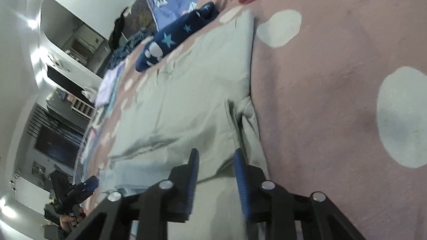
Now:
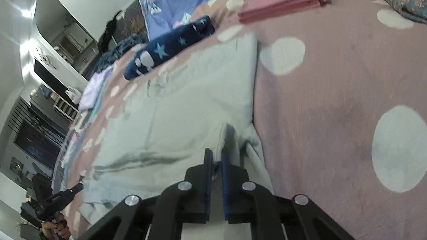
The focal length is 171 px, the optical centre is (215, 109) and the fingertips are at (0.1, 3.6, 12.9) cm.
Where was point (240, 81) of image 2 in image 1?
[238, 57]
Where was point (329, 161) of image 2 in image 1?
[329, 130]
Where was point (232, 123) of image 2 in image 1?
[230, 98]
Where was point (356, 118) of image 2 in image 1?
[356, 83]
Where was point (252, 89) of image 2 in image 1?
[248, 64]
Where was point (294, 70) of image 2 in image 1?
[290, 41]
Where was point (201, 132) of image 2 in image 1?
[204, 111]
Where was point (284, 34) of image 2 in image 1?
[281, 8]
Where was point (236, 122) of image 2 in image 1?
[234, 97]
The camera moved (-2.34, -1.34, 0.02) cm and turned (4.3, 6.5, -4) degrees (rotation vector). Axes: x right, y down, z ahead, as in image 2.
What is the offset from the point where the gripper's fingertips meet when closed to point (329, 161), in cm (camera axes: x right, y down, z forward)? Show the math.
Match in image 1: (329, 130)
Lens distortion: too large to triangulate
Depth by eye ≈ 11.3 cm
Right of the camera ≈ 9.4 cm
Down from the camera ≈ 4.3 cm
Offset = (right, down, depth) - fingertips = (9.4, 4.3, 11.3) - (0.1, 3.6, 12.9) = (9.3, 0.7, -1.6) cm
Between the fingers? no
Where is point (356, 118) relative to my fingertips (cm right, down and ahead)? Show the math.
Match in image 1: (356, 83)
Lens distortion: too large to triangulate
Depth by eye ≈ 11.2 cm
Right of the camera ≈ 12.5 cm
Down from the camera ≈ 0.8 cm
Offset = (right, down, depth) - fingertips = (12.5, 0.8, 11.2) - (0.1, 3.6, 12.9) = (12.4, -2.8, -1.7) cm
Between the fingers? no
